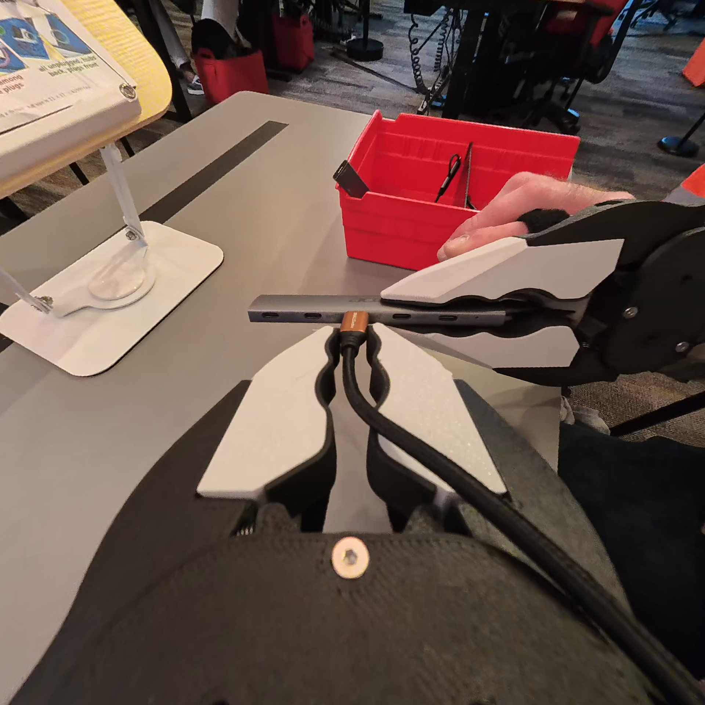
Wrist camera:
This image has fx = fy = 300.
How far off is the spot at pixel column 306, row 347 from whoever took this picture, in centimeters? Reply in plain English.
The depth is 10.9 cm.
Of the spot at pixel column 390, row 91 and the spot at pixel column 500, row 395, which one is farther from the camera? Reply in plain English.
My answer is the spot at pixel column 390, row 91.
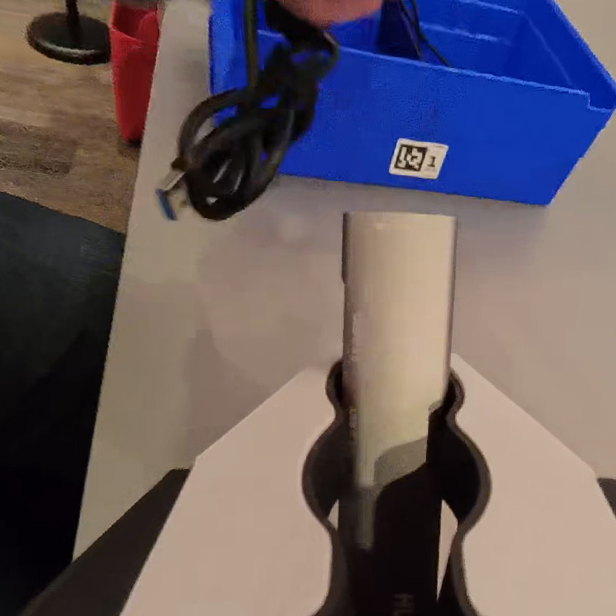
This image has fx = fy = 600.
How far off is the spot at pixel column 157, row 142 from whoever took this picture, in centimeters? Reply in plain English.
The depth is 49.1 cm.
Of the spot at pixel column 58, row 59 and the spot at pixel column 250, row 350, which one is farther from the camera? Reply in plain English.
My answer is the spot at pixel column 58, row 59.
